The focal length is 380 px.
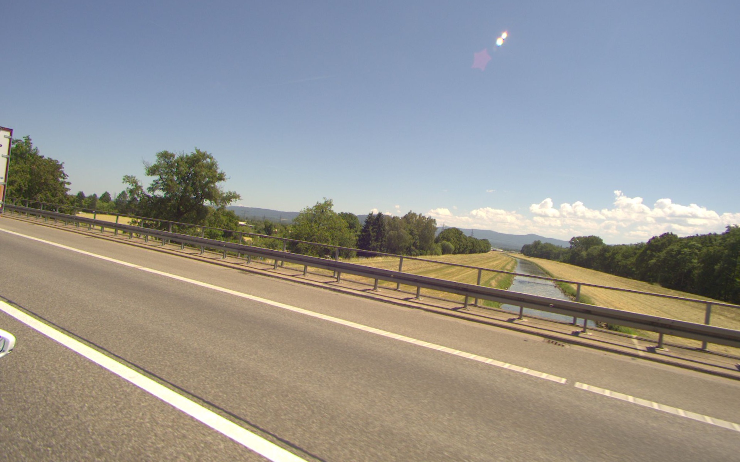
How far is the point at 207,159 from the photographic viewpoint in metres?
59.6

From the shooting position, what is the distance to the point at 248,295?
8.57 meters

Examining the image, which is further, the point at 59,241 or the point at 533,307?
the point at 59,241

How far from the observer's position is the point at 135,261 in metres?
11.6

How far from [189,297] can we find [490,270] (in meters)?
7.28

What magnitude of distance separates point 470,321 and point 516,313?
191 centimetres

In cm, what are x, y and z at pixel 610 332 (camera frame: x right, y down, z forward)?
(549, 202, 874)

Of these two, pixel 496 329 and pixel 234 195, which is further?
pixel 234 195

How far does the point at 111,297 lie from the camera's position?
21.5ft

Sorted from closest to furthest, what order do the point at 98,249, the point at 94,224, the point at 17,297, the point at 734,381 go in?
the point at 17,297
the point at 734,381
the point at 98,249
the point at 94,224

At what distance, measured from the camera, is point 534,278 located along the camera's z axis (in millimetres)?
9630

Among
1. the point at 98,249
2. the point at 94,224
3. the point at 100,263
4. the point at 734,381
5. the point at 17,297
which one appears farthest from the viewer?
the point at 94,224

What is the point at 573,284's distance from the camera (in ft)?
30.2

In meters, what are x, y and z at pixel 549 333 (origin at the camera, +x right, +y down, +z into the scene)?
(3.72, 1.86, 7.99)

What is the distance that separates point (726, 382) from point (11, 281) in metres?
12.4

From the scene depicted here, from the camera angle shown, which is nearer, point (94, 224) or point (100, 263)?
point (100, 263)

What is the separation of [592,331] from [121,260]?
42.3ft

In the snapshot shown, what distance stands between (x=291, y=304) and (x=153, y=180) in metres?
62.7

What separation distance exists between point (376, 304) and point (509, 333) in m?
3.16

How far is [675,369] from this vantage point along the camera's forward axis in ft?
21.6

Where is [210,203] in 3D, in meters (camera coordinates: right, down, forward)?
(-27.09, -6.09, 64.01)

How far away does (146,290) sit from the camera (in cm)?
755

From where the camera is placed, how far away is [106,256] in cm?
1184
